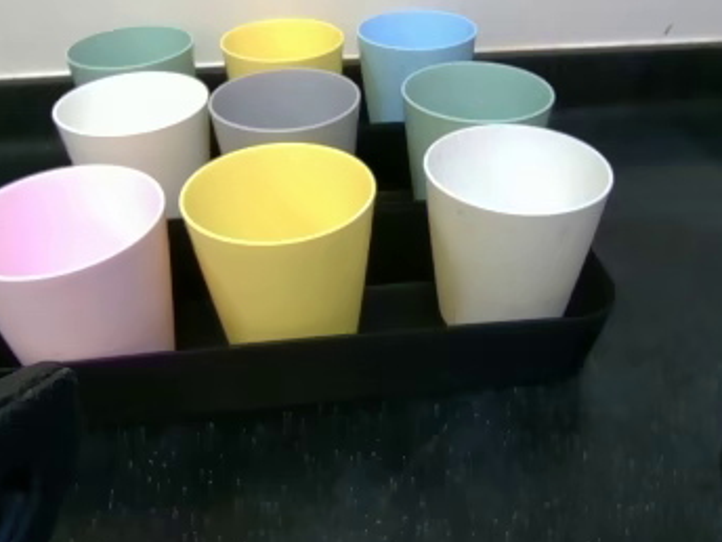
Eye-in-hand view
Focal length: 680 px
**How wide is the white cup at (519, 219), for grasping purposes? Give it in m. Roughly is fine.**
0.07 m

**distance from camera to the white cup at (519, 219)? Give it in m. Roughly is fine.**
0.24 m

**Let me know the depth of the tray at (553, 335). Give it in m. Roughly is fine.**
0.27 m

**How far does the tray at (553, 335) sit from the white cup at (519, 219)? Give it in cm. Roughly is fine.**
6 cm

